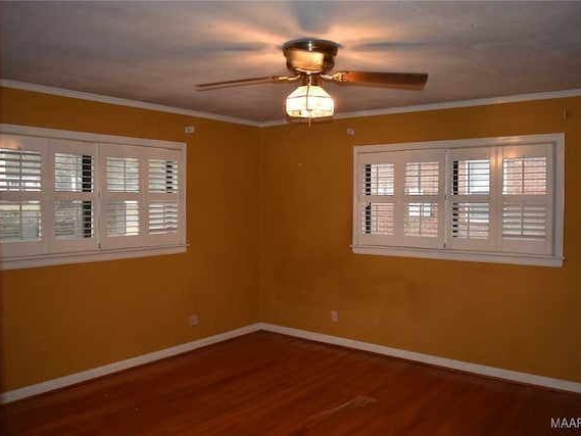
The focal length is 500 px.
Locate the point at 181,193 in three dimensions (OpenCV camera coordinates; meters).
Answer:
(-1.11, -0.25, 5.09)

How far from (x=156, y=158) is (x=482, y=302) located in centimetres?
331

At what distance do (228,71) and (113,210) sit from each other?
178 centimetres

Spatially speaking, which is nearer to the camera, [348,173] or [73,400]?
[73,400]

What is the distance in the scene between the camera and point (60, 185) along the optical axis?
4.12 meters

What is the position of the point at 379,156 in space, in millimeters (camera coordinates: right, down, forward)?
(898, -620, 5087)

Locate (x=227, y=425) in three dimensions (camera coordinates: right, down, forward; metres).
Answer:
(-0.44, 1.45, 3.53)

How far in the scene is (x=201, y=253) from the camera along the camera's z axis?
533cm

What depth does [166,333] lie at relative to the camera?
4.98 m

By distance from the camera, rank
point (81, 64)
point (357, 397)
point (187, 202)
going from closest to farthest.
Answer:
point (81, 64)
point (357, 397)
point (187, 202)

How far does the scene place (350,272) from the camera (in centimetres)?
531

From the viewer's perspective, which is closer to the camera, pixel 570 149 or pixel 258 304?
pixel 570 149

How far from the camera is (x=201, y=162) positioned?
17.4ft

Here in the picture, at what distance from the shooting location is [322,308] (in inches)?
217

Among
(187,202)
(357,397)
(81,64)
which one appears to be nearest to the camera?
(81,64)

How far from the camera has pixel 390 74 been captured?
2631 millimetres

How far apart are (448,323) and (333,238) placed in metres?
1.47

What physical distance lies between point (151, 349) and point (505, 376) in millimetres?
3254

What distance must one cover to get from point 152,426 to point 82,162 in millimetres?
2223

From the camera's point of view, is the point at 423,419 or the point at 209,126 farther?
the point at 209,126

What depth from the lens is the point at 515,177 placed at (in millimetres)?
4311

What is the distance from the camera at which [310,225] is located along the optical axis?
562 cm

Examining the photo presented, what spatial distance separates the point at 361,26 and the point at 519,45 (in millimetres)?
989
